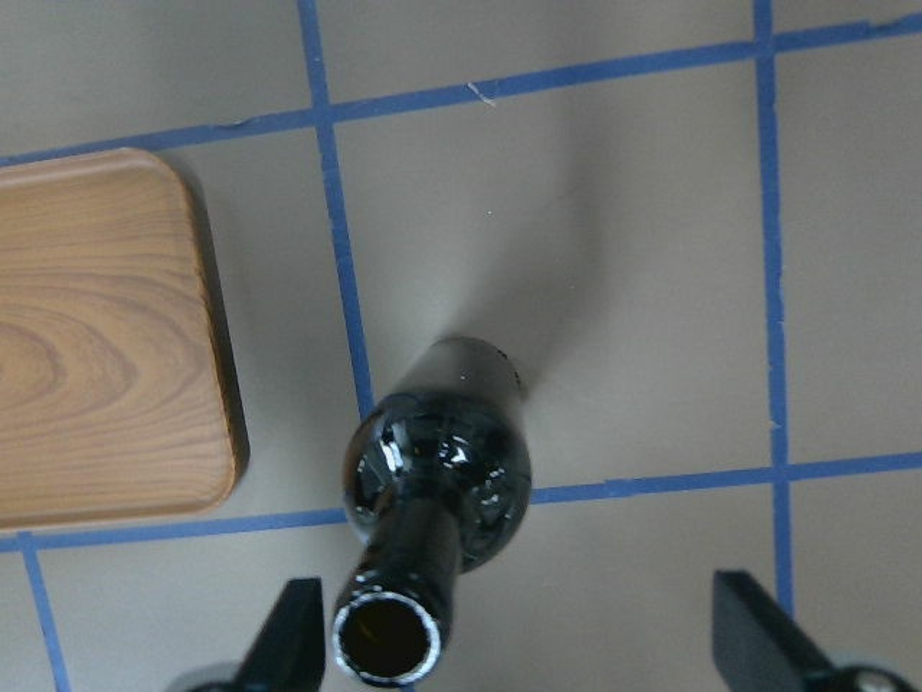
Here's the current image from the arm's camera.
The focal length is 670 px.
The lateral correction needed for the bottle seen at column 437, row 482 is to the left.
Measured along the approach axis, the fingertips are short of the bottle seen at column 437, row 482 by 7 centimetres.
